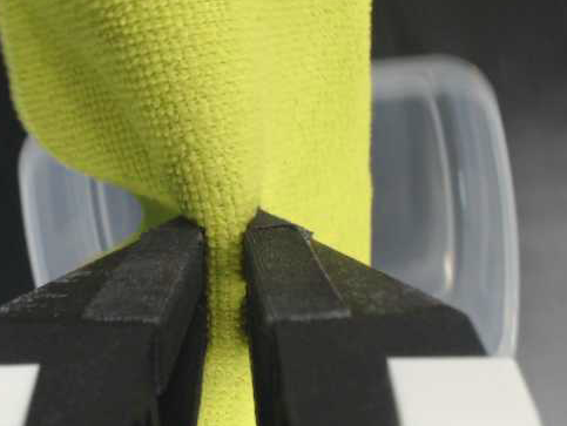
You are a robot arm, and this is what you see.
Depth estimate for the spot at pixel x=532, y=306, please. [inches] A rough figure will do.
About 16in from the camera.
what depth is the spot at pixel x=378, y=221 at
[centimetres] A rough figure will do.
Depth: 38cm.
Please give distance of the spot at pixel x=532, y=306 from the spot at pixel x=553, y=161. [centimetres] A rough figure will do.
8cm
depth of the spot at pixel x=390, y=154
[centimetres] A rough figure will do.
Close to 37cm.
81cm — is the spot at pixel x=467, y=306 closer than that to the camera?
Yes.
